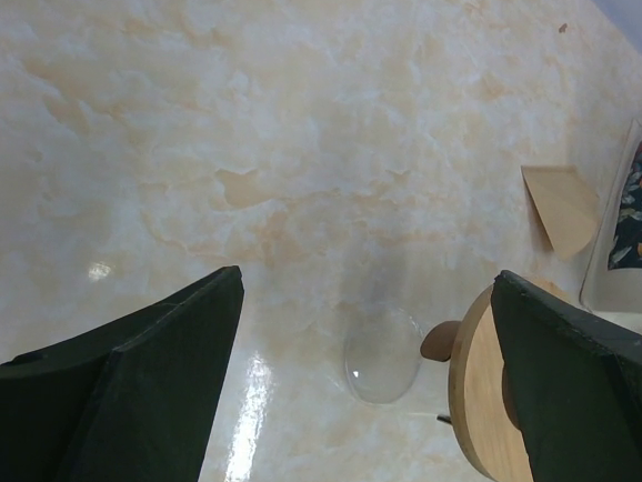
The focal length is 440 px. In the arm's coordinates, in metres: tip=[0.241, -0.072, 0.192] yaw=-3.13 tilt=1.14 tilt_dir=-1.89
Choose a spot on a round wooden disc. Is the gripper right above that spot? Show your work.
Round wooden disc: pixel (490, 441)
Spot straight below the gripper: (213, 289)
Offset right in the image ≈ 0.106 m
Offset up in the image ≈ -0.081 m
Image right, in the arm's axes = (cos(yaw), sin(yaw)) = (cos(-3.13), sin(-3.13)) = (-1.000, -0.012)
Image up, in the arm's axes = (-sin(yaw), cos(yaw)) = (0.012, -1.000)
Move = offset right · image right + offset up · image up = 0.106 · (-1.000, -0.012) + (-0.081) · (0.012, -1.000) = (-0.107, 0.080) m
Goal = tip + move = (0.241, -0.072) + (-0.107, 0.080) = (0.134, 0.008) m
Distance to move = √((-0.107)² + 0.080²) = 0.134 m
Lined up (within 0.02 m)? 0.134 ≥ 0.02, so no
